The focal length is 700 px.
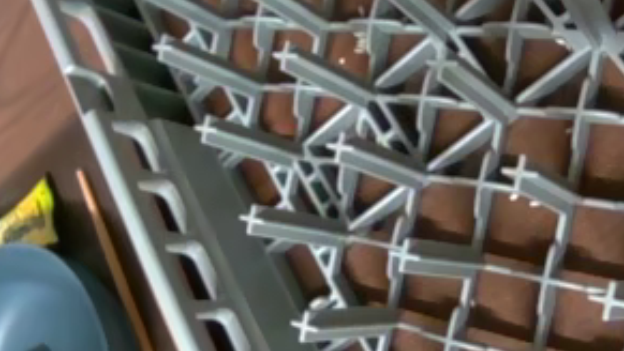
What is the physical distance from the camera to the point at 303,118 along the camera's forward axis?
1.283ft

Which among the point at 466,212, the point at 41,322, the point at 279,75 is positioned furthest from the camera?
the point at 41,322

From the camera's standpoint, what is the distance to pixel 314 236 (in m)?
0.341

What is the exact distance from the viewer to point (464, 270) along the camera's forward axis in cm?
32.6

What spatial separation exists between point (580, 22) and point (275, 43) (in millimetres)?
188

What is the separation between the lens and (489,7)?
0.346 m

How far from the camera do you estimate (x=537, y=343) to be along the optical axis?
308mm

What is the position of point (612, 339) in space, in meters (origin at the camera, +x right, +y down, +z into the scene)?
(0.131, 0.072, 0.297)

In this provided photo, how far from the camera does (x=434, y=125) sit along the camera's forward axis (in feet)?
1.161

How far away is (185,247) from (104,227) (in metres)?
0.158

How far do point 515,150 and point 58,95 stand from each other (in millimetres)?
356

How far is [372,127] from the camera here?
1.213 ft

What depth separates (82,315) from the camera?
1.544ft

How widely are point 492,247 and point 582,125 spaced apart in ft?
0.234

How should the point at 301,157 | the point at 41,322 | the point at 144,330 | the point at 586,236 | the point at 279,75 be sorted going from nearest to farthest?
the point at 586,236 < the point at 301,157 < the point at 279,75 < the point at 144,330 < the point at 41,322

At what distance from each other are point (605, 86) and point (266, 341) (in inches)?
7.75

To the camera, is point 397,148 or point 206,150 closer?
point 397,148

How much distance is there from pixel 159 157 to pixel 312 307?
115 mm

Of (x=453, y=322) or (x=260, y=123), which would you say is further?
(x=260, y=123)

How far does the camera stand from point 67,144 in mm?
513

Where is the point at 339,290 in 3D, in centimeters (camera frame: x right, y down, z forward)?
(1.5, 6.1, 36.2)

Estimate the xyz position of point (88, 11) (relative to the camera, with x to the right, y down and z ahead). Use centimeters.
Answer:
(-13.3, -9.7, 42.3)

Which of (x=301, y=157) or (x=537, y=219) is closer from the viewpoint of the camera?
(x=537, y=219)
